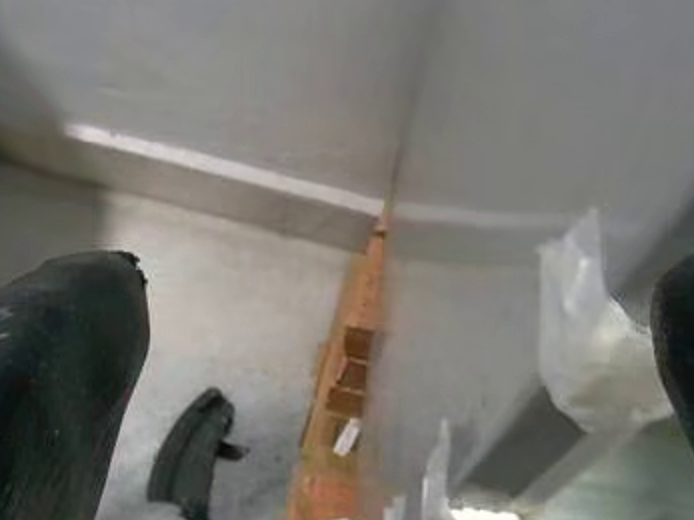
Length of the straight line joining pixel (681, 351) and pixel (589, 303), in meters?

My estimate is 0.057 m.

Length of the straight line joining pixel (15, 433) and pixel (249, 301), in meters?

My estimate is 0.828 m.

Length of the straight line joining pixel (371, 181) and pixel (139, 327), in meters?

My estimate is 0.742 m.

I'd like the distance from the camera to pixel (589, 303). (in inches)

I'd say 6.0 in.

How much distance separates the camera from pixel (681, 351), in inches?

It's 3.8 in away.

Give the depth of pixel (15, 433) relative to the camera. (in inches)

2.6 in, roughly.

